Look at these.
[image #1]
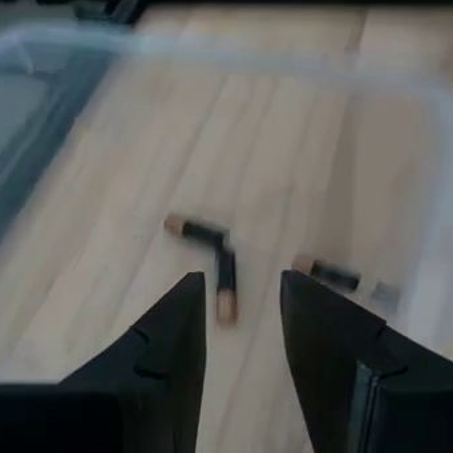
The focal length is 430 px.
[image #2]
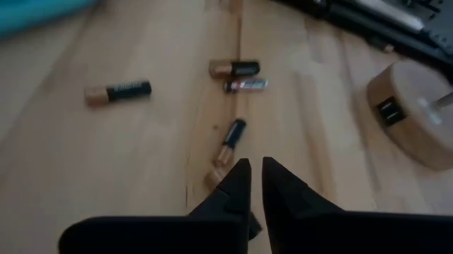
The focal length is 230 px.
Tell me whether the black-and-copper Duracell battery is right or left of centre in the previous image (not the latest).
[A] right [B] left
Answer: A
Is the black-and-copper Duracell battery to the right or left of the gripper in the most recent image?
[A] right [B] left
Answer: B
